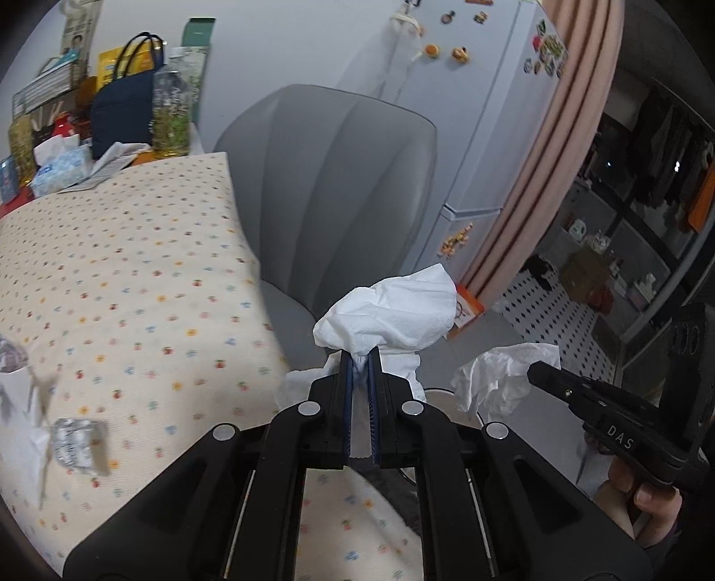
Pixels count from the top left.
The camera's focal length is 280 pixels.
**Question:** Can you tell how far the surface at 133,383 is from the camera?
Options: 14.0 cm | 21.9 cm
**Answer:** 14.0 cm

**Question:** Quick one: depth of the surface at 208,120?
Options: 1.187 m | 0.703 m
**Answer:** 0.703 m

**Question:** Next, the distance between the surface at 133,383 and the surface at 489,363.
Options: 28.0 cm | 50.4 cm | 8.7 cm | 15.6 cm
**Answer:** 28.0 cm

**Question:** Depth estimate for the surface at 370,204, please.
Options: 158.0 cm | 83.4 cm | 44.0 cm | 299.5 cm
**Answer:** 44.0 cm

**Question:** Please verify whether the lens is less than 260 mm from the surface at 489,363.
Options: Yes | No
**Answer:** Yes

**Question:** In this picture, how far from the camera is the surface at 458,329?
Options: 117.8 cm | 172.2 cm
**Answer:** 117.8 cm

